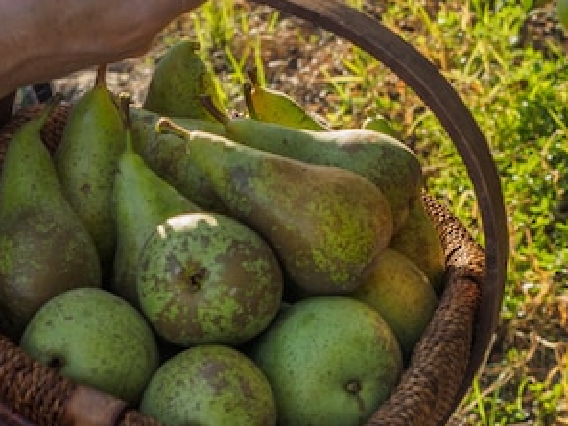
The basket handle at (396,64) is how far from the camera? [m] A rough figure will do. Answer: 1.03 metres
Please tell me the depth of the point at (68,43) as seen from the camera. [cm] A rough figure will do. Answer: 109 centimetres
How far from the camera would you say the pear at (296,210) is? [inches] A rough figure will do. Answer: 42 inches
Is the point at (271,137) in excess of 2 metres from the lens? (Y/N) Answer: N
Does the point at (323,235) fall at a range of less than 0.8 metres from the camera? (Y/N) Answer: N
